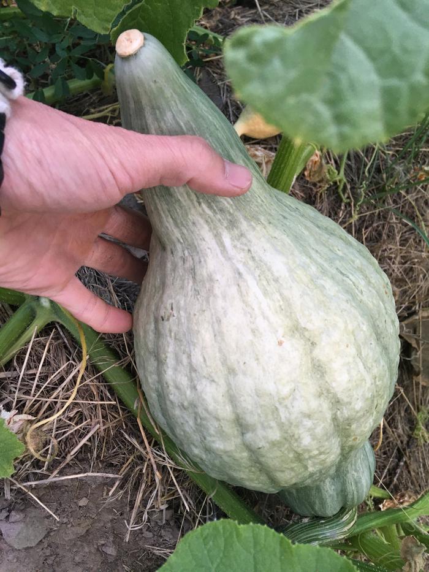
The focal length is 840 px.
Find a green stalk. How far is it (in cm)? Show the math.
Position in the image: (322, 528)
Edges: (278, 531), (355, 521)
Span in pixels = √((355 - 278)² + (531 - 521)²) = 78 px
Actual span ≈ 4.6 cm
Distance from the camera = focal length × actual span / span in pixels = 840 × 4.6 / 78 = 49.5 cm
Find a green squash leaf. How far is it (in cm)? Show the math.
Position in the image: (250, 553)
Edges: (178, 547), (355, 568)
Span in pixels = √((355 - 178)² + (568 - 547)²) = 178 px
Actual span ≈ 8.4 cm
Distance from the camera = focal length × actual span / span in pixels = 840 × 8.4 / 178 = 39.6 cm
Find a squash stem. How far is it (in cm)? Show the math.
Position in the image: (288, 163)
Edges: (274, 188), (300, 143)
Span in pixels = √((300 - 274)² + (188 - 143)²) = 52 px
Actual span ≈ 3.1 cm
Distance from the camera = focal length × actual span / span in pixels = 840 × 3.1 / 52 = 50.1 cm
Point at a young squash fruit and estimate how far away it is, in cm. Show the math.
Position in the image: (255, 314)
Edges: (133, 30), (336, 509)
Span in pixels = √((336 - 133)² + (509 - 30)²) = 520 px
Actual span ≈ 25.8 cm
Distance from the camera = focal length × actual span / span in pixels = 840 × 25.8 / 520 = 41.7 cm
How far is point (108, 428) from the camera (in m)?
0.54
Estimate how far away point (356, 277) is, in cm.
43.2
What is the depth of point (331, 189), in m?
0.58
